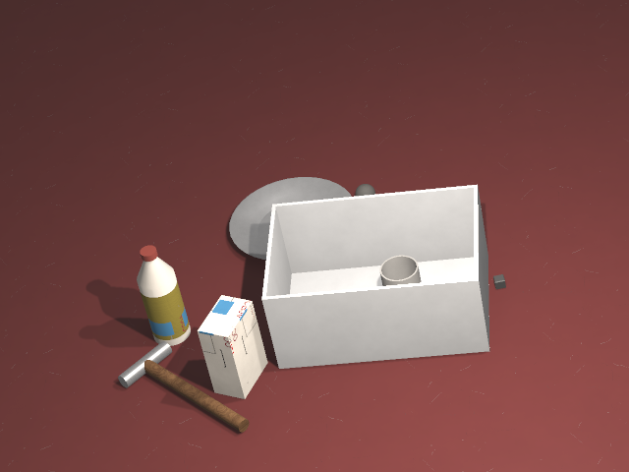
Query: Give me the range from the camera to pixel x=158, y=375. Report lengths in meters. Leave out the unit.
Result: 3.64
Query: How far does the bottle at pixel x=162, y=299 lie from the point of view of this shot (meters)? Leave out the unit.
Result: 3.65
Query: Quick one: depth of the box at pixel x=232, y=346 (meters)? Leave out the unit.
Result: 3.50
Query: The hammer at pixel x=180, y=385: less than 5 m from camera?
Result: yes
Query: What's the length of the vector from the bottle at pixel x=162, y=299 to the box at pixel x=232, y=346 (meters)? Leave out the unit.
Result: 0.21
Query: So how far away from us is pixel x=314, y=250 in this picture (meters)? Leave out the unit.
Result: 3.77
Query: depth of pixel x=345, y=317
Report lengths in meters. Leave out the unit.
Result: 3.53
Query: What's the distance to pixel x=600, y=128 from the camera position (meters)? Leave out the unit.
Result: 3.99
